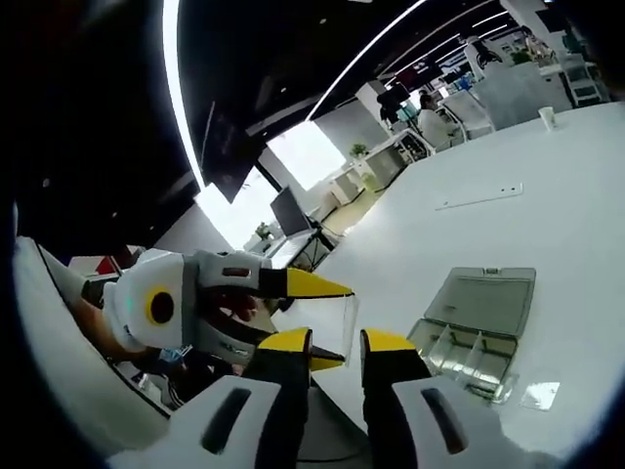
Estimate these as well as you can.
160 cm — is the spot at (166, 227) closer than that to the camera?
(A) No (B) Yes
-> A
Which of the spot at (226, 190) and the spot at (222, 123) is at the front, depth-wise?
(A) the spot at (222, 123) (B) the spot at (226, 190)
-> A
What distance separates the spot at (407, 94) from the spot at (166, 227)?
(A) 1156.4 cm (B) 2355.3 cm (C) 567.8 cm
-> C
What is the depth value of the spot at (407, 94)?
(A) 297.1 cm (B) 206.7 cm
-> A
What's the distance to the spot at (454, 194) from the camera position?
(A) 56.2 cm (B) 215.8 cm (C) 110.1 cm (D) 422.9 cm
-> A
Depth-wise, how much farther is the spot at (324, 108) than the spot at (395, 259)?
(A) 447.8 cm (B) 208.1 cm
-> A
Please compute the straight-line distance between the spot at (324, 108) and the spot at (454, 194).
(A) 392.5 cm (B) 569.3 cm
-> B
